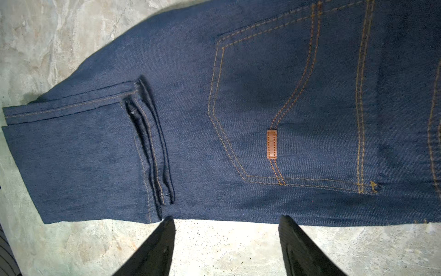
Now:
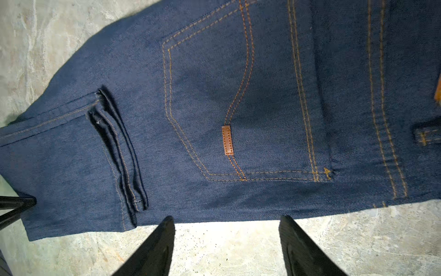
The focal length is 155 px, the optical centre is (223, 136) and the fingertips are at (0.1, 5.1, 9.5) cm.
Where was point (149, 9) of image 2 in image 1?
[209, 4]
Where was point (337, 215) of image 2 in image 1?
[371, 226]
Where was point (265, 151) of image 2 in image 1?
[309, 159]
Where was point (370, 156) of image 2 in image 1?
[420, 174]
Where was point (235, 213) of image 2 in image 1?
[268, 215]
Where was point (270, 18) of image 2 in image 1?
[342, 29]
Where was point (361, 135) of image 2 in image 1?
[412, 153]
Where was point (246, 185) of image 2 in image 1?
[284, 190]
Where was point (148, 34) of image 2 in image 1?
[203, 30]
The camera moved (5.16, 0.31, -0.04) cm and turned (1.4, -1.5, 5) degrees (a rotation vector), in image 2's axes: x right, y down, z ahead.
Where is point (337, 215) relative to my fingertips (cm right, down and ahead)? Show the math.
In image 1: (371, 226)
Lens distortion: small
Without the rotation = (371, 226) rotated by (-1.4, 1.5, -5) degrees = (389, 220)
Parallax in x = 389 − 337 = 52 px
Pixels from centre = 389 − 223 = 166 px
Depth = (focal length × move right − pixels from centre × move ahead) / parallax = (155 × 5.16 − 166 × (-0.04)) / 52 = (799.8 − (-6.64)) / 52 = 806.44 / 52 = 15.5 cm
Right of the camera ≈ 11.4 cm
Down from the camera ≈ 7.4 cm
Offset = (right, down, depth) − fingertips = (11.4, 7.4, 15.5) − (0.1, 5.1, 9.5) = (11.3, 2.3, 6.0) cm
Is that point where the fingertips would close? no
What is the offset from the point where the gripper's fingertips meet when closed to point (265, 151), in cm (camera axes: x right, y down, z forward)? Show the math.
In image 1: (309, 159)
Lens distortion: small
Without the rotation = (309, 159) rotated by (-1.4, 1.5, -5) degrees = (317, 155)
Parallax in x = 317 − 265 = 52 px
Pixels from centre = 317 − 223 = 94 px
Depth = (focal length × move right − pixels from centre × move ahead) / parallax = (155 × 5.16 − 94 × (-0.04)) / 52 = (799.8 − (-3.76)) / 52 = 803.56 / 52 = 15.5 cm
Right of the camera = (x − centre x) × depth / focal length = (265 − 223) × 15.5 / 155 = 4.2 cm
Down from the camera = (y − centre y) × depth / focal length = (151 − 136) × 15.5 / 155 = 1.5 cm
Offset = (right, down, depth) − fingertips = (4.2, 1.5, 15.5) − (0.1, 5.1, 9.5) = (4.1, -3.6, 6.0) cm
Is that point where the fingertips would close? no
